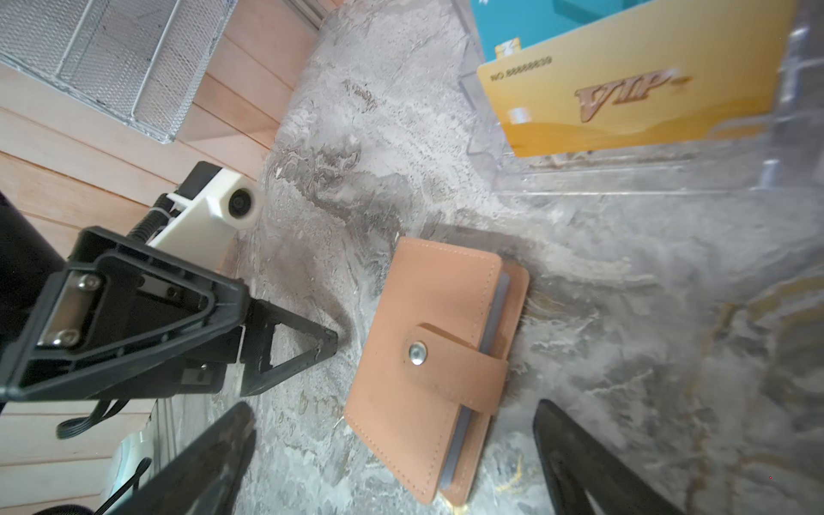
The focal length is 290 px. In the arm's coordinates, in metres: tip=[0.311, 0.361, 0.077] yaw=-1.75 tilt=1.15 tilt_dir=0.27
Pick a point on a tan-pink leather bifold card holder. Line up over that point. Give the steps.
Tan-pink leather bifold card holder: at (427, 374)
Going straight down, the gripper lands at: (457, 417)
Error right in the picture ~ -0.009 m
Error up in the picture ~ 0.017 m
Picture right, in the arm's axes = (cos(yaw), sin(yaw)) = (cos(-1.75), sin(-1.75)) = (-0.178, -0.984)
Picture up, in the arm's axes = (-sin(yaw), cos(yaw)) = (0.984, -0.178)
Move = error right * picture right + error up * picture up = -0.009 * (-0.178, -0.984) + 0.017 * (0.984, -0.178) = (0.018, 0.006) m
New position = tip + move = (0.311, 0.361) + (0.018, 0.006) = (0.329, 0.367) m
Length of the move = sqrt(0.018**2 + 0.006**2) = 0.019 m
Already lined up (within 0.02 m)? 0.019 < 0.02, so yes
